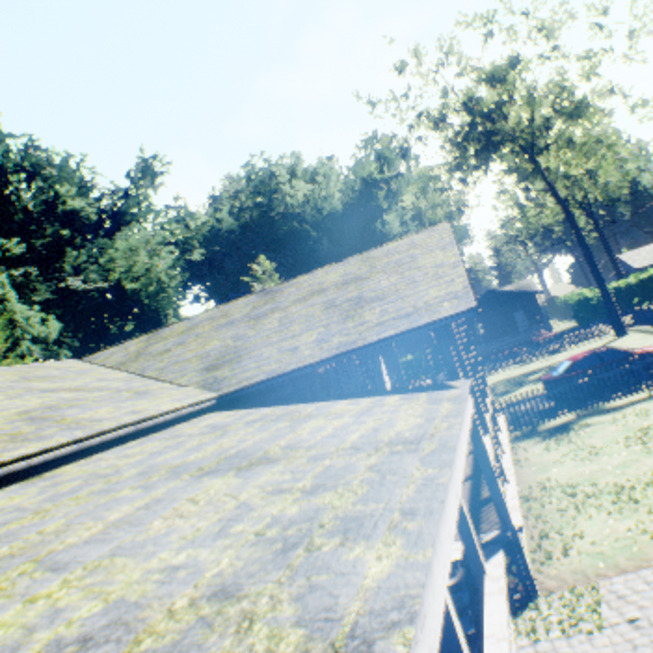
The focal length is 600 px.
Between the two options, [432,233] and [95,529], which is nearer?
[95,529]

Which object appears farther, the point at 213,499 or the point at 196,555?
the point at 213,499

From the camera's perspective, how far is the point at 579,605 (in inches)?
335

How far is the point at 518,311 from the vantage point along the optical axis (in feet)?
226

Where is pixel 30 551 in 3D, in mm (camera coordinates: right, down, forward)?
(-1614, 1227, 3554)

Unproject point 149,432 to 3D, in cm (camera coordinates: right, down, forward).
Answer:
(-229, 137, 823)

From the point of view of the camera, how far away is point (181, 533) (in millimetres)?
3437

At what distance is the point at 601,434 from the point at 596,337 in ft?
89.9

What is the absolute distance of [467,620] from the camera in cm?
830

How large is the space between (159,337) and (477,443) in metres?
9.10

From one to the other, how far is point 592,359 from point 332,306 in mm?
14673

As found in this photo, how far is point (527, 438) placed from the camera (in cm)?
1958

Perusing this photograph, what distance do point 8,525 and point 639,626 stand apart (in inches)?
288

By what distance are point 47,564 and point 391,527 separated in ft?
5.81

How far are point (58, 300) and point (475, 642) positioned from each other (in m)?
42.7

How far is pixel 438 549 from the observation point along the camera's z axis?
10.4 feet

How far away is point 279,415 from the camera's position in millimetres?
7956

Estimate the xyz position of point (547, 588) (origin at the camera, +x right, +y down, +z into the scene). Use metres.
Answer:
(3.48, 4.05, 9.36)

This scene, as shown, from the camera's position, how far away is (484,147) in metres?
36.5

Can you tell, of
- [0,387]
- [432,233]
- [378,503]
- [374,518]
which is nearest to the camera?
[374,518]

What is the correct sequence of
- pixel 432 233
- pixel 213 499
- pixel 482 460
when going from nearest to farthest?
pixel 213 499, pixel 482 460, pixel 432 233

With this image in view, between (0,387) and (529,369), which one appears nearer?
(0,387)

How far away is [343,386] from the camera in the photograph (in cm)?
3214
